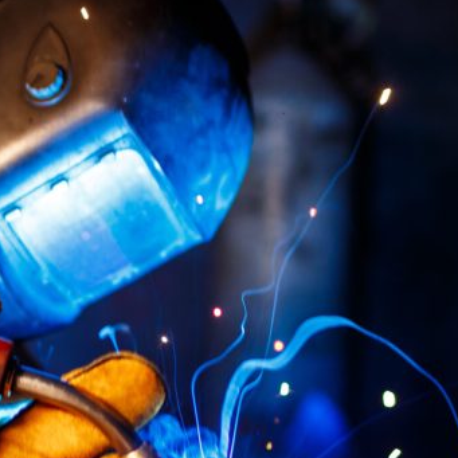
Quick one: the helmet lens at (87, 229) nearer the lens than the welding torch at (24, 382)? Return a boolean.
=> false
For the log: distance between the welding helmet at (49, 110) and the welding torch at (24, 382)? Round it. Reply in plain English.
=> The estimated distance from the welding torch at (24, 382) to the welding helmet at (49, 110) is 22 cm.
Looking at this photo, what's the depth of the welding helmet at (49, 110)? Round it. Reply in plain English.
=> The welding helmet at (49, 110) has a depth from the camera of 107 cm.
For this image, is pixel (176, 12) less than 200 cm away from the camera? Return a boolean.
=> true
